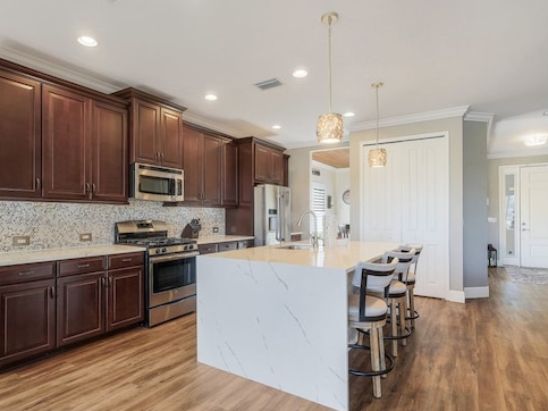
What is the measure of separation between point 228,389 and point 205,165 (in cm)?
339

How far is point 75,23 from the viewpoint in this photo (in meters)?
2.50

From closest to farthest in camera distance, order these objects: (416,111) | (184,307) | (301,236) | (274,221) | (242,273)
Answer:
(242,273), (184,307), (416,111), (274,221), (301,236)

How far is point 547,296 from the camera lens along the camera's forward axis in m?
5.05

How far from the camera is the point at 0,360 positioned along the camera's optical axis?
91.4 inches

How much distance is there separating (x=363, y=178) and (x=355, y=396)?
3706mm

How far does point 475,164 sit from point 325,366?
4236mm

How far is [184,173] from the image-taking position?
459 centimetres

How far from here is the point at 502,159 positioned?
8.00 metres

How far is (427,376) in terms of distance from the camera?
8.28ft

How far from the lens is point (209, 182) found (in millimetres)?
5017

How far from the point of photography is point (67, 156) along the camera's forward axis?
3078 millimetres

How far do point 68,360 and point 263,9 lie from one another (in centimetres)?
316

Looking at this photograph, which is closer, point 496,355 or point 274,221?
point 496,355

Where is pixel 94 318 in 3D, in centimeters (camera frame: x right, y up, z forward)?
(-168, -106, 295)

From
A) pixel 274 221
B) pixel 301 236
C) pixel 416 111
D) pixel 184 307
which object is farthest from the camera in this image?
pixel 301 236

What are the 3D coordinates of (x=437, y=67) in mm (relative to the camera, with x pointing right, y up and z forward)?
(1600, 1357, 3450)

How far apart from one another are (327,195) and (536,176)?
462cm

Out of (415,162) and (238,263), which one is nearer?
(238,263)

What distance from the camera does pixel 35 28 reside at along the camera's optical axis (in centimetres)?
254

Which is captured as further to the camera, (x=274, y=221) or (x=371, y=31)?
(x=274, y=221)

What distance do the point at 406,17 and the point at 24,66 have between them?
3229mm

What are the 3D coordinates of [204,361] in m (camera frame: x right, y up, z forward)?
(-0.57, -1.28, 2.65)
